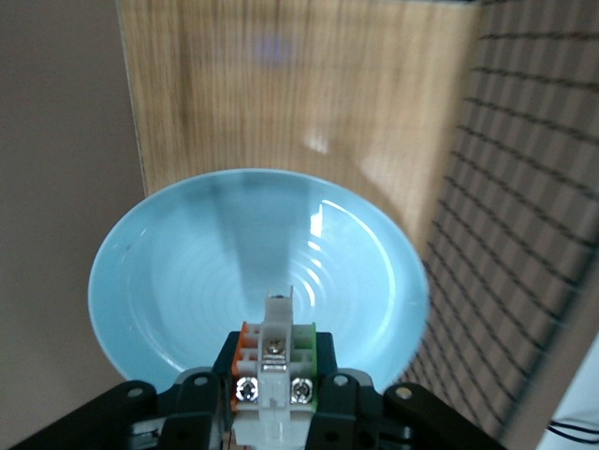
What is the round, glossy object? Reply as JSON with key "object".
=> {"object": "plate"}
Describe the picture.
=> A black robot gripper holds a small connector-like part with white, orange and green sections over a light blue plate, with a wood-grain surface and dark mesh nearby.
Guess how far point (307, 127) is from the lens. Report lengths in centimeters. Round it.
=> 17
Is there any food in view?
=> No, there's no food.
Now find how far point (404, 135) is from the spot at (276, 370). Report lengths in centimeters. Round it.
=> 12
